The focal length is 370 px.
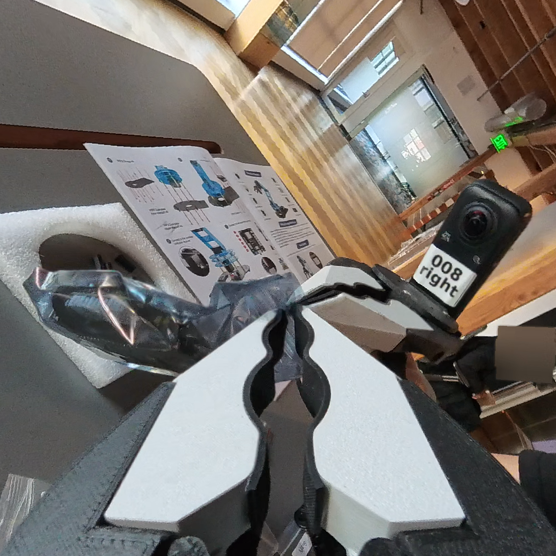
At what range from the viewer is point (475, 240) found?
248 millimetres

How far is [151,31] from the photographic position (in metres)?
3.933

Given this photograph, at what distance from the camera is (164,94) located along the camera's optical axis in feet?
1.833

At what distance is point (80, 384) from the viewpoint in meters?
0.218

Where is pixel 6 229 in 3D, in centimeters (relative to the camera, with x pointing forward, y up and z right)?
(23.4, 2.5, -15.7)

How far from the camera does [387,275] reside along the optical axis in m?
0.257

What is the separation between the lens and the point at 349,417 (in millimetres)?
79

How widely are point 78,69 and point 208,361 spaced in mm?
436

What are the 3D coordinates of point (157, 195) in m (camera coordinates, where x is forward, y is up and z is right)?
(0.396, 0.075, -0.117)

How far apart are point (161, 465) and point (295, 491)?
26.1cm

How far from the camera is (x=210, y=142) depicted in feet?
1.922

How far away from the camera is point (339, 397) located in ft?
0.281

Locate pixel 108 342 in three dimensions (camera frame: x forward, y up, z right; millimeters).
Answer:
(158, -29, -71)

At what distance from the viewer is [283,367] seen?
0.495ft
